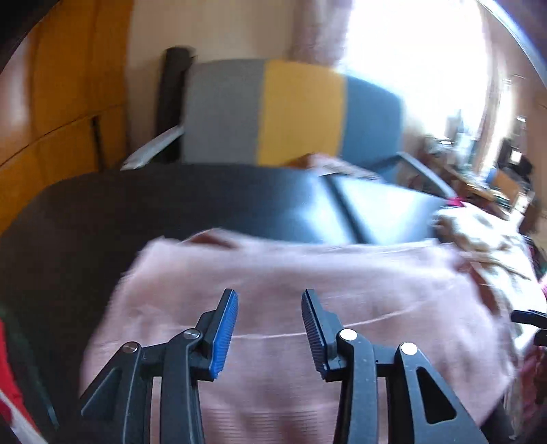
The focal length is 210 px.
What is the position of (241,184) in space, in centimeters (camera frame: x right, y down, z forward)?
(-5.7, -10.4, 40.5)

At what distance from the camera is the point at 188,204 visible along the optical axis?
339 millimetres

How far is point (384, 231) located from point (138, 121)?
145.0 centimetres

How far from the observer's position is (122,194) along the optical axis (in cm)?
35.6

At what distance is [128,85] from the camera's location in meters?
0.853

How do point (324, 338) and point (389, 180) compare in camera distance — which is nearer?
point (324, 338)

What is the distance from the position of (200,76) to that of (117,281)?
0.965 meters

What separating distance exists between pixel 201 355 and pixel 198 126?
1006 mm

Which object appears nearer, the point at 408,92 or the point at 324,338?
the point at 324,338

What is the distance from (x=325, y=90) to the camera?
786 mm

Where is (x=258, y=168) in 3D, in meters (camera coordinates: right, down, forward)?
(-0.027, -0.159, 0.471)

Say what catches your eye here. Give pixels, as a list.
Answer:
- pink sweater (291, 307)

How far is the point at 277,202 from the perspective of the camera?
1.209 feet

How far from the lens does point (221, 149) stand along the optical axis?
913 mm

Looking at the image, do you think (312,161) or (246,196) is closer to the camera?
(246,196)

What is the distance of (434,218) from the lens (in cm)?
40.1

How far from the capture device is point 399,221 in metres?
0.365

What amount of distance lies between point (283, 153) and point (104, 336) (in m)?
0.955
